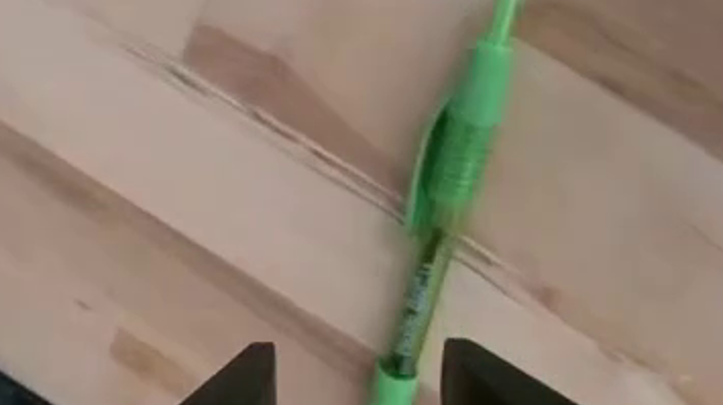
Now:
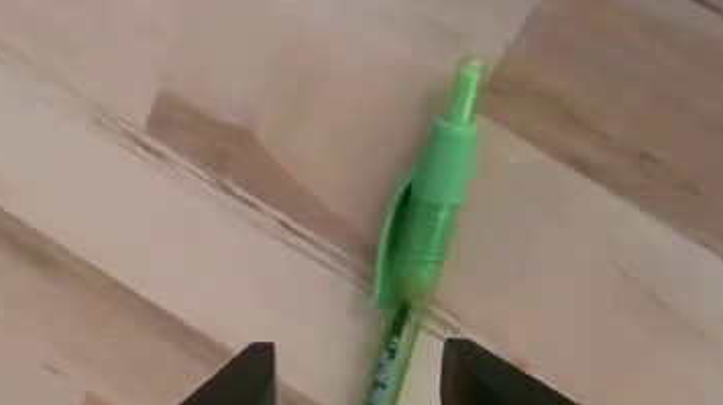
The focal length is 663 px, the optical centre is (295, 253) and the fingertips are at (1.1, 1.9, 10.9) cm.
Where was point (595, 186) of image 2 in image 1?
[627, 107]
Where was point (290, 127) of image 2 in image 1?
[324, 54]
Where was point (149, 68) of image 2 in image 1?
out of view
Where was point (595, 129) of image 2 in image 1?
[629, 49]
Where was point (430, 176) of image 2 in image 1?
[469, 98]
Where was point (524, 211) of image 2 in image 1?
[557, 134]
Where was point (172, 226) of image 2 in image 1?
[205, 158]
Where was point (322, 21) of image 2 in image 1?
out of view
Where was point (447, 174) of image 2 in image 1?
[485, 96]
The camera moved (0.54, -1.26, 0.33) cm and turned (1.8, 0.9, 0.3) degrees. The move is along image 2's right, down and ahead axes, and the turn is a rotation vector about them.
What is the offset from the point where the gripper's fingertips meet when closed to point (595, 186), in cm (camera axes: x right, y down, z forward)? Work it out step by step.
Same point in image 1: (627, 107)
Lens distortion: small
Corrected for the turn = (627, 107) rotated by (-1.8, -0.9, -0.3) degrees = (611, 128)
Shift in y = 128 − 186 = -58 px
Pixels from centre = 128 − 253 = -125 px
Depth = (focal length × move down − pixels from centre × move ahead) ÷ shift = (663 × (-1.26) − (-125) × 0.33) ÷ (-58) = (-835.38 − (-41.25)) ÷ (-58) = -794.13 ÷ (-58) = 13.7 cm
Right of the camera = (x − centre x) × depth ÷ focal length = (595 − 295) × 13.7 ÷ 663 = 6.2 cm
Down from the camera = (y − centre y) × depth ÷ focal length = (186 − 253) × 13.7 ÷ 663 = -1.4 cm
From the fingertips = (right, down, depth) − fingertips = (6.2, -1.4, 13.7) − (1.1, 1.9, 10.9) = (5.1, -3.3, 2.8) cm
Between the fingers? no
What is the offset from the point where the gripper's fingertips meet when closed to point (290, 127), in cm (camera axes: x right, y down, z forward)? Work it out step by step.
Same point in image 1: (324, 54)
Lens distortion: small
Corrected for the turn = (324, 54) rotated by (-1.8, -0.9, -0.3) degrees = (312, 76)
Shift in y = 76 − 127 = -51 px
Pixels from centre = 76 − 253 = -177 px
Depth = (focal length × move down − pixels from centre × move ahead) ÷ shift = (663 × (-1.26) − (-177) × 0.33) ÷ (-51) = (-835.38 − (-58.41)) ÷ (-51) = -776.97 ÷ (-51) = 15.2 cm
Right of the camera = (x − centre x) × depth ÷ focal length = (290 − 295) × 15.2 ÷ 663 = -0.1 cm
Down from the camera = (y − centre y) × depth ÷ focal length = (127 − 253) × 15.2 ÷ 663 = -2.9 cm
From the fingertips = (right, down, depth) − fingertips = (-0.1, -2.9, 15.2) − (1.1, 1.9, 10.9) = (-1.2, -4.8, 4.3) cm
Between the fingers? no
